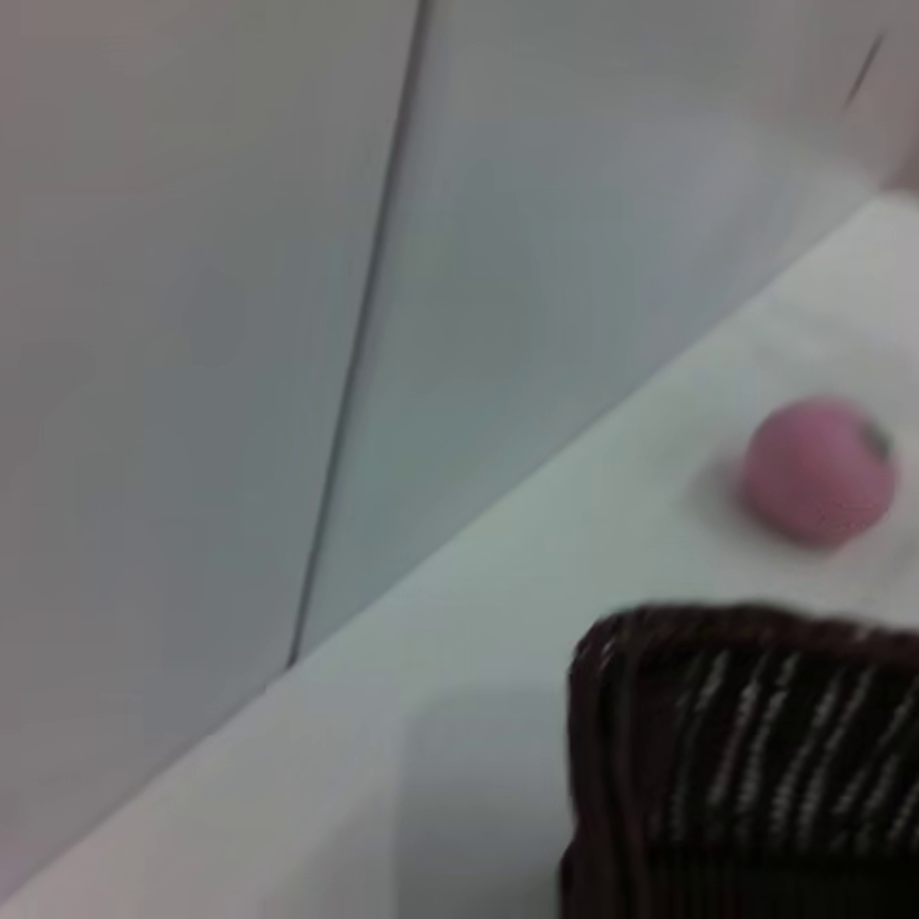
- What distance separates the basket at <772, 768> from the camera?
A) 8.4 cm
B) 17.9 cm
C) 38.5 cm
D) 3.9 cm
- C
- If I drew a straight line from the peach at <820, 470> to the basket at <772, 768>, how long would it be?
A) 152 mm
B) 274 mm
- A
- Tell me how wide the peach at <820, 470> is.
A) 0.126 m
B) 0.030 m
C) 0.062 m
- C
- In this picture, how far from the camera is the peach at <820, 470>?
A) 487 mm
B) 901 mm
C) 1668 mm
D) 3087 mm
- A
